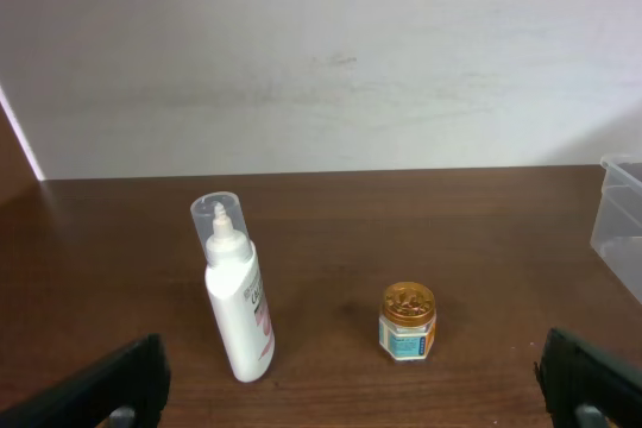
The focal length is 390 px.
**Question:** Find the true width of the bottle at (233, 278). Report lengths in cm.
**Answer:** About 3.3 centimetres.

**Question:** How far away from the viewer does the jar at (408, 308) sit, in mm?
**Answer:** About 283 millimetres.

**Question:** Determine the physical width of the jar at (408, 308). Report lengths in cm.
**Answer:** About 4.2 centimetres.

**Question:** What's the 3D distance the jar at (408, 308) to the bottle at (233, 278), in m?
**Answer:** About 0.125 metres.

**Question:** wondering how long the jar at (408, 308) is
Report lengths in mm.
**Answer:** About 59 millimetres.

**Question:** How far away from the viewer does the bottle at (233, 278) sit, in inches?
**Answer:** About 9.4 inches.

